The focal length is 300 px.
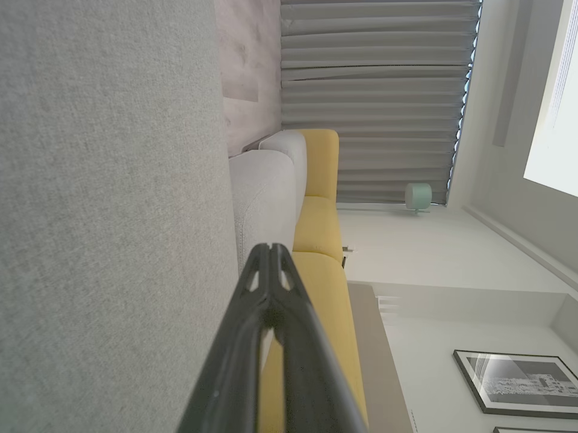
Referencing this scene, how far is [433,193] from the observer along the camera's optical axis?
3754 millimetres

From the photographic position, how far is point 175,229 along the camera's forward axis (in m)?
0.226

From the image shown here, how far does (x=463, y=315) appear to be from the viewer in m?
2.061

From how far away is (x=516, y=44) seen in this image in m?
3.003

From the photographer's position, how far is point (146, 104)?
0.190 meters

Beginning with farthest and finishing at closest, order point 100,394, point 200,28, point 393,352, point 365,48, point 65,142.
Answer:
1. point 365,48
2. point 393,352
3. point 200,28
4. point 100,394
5. point 65,142

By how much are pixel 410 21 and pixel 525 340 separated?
10.286ft

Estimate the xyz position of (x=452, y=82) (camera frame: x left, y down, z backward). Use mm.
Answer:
(-1774, -1465, -3332)

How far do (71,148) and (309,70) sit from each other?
12.088 ft

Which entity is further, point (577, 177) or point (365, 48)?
point (365, 48)

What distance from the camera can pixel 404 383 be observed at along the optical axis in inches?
62.60

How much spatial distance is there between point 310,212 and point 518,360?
163.4 centimetres

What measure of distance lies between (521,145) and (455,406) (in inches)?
100.34

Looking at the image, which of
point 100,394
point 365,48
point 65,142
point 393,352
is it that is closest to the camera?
point 65,142

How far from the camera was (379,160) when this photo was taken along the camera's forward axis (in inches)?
144.25

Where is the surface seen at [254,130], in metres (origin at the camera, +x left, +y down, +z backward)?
(0.251, -0.631, -2.173)

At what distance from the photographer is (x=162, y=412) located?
20.6cm

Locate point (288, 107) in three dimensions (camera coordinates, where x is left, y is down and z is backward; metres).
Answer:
(0.015, -1.304, -3.562)

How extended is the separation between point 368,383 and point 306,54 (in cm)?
330.4

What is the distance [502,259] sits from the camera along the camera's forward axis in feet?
7.838

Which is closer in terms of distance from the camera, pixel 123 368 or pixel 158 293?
pixel 123 368

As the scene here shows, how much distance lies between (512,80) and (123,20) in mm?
3910

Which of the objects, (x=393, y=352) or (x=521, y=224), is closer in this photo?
(x=393, y=352)
